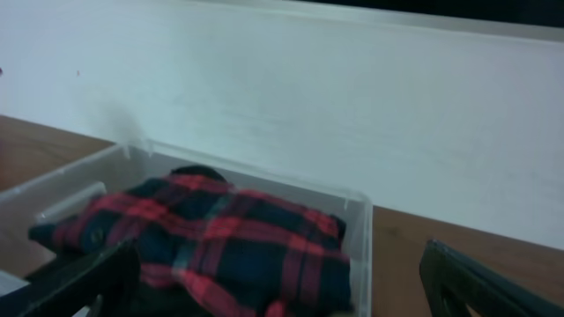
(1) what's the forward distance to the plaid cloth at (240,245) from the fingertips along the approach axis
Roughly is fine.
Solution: 12 cm.
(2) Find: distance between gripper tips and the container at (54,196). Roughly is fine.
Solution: 38 cm.
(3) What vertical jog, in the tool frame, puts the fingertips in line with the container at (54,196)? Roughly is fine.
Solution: Down: 12 cm.
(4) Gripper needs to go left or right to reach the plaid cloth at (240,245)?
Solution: Left.
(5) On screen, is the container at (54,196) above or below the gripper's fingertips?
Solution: Above.
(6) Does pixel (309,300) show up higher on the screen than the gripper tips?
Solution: No.
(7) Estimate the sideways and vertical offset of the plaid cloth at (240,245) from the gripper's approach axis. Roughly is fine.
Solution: Left: 3 cm and down: 10 cm.
